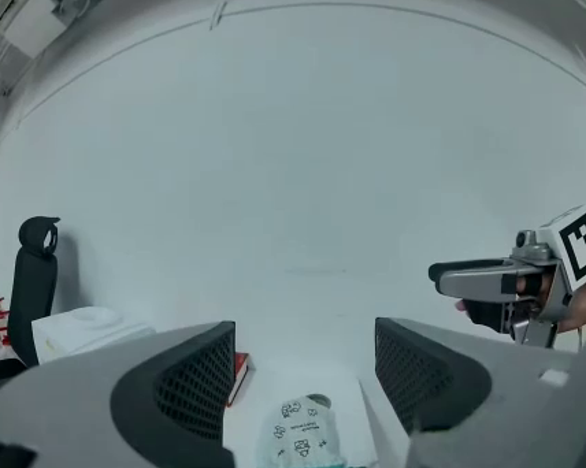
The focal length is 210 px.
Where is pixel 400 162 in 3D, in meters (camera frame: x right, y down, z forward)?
(0.310, -0.206, 0.529)

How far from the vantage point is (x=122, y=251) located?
0.658 metres

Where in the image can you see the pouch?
[303,439]

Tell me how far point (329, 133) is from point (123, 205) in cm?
78.2

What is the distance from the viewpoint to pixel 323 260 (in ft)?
1.809

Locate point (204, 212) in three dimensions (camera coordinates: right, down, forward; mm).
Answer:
(-271, -62, 611)

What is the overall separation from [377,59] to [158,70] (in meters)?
0.942

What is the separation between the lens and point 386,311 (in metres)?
0.521

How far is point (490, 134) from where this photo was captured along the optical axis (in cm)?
48.0

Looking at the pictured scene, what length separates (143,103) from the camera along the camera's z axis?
69.0cm

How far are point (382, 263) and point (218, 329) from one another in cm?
52.0

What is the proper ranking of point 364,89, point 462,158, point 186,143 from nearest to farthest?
point 462,158 → point 364,89 → point 186,143

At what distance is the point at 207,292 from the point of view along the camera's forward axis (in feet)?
1.962

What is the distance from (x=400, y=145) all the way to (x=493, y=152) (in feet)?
1.158

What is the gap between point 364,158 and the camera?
545 mm

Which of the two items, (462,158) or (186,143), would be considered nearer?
(462,158)

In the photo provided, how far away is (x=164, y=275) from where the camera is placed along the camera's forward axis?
623 mm
